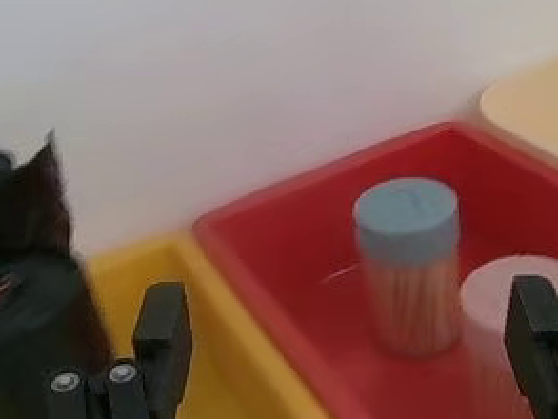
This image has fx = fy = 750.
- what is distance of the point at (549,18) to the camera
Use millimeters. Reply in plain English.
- I'd estimate 482mm.
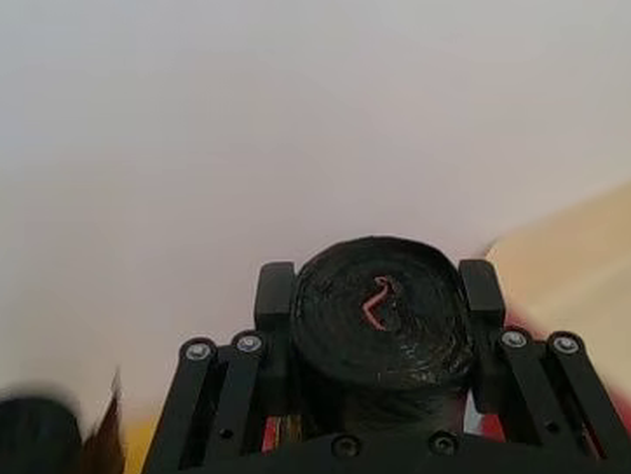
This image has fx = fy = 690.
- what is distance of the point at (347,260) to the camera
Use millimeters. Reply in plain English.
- I'd estimate 167mm.
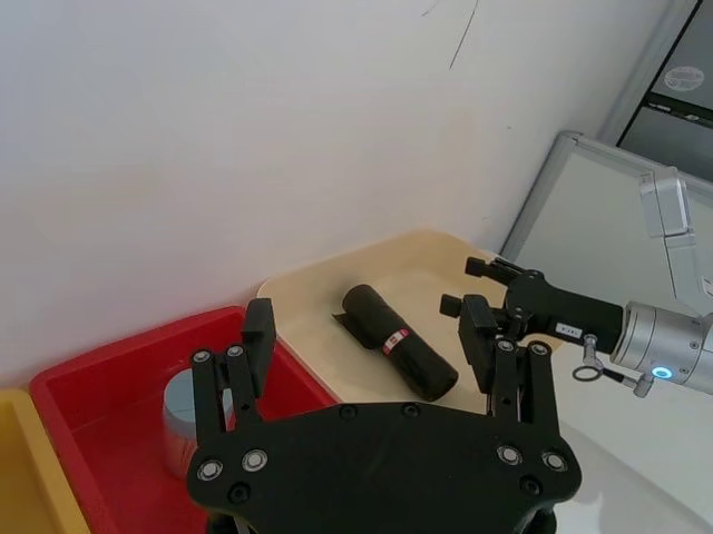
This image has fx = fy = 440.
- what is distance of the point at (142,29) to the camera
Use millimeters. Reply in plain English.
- I'd estimate 261mm.
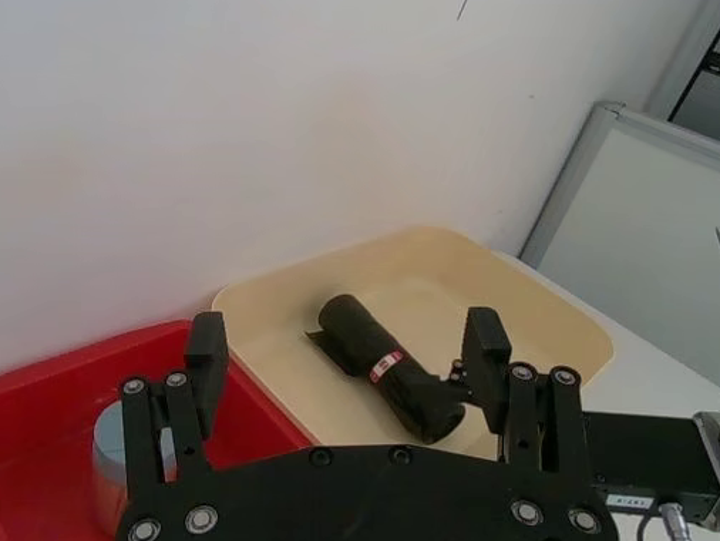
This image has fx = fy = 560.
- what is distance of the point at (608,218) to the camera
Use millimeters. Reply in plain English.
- I'd estimate 879mm.
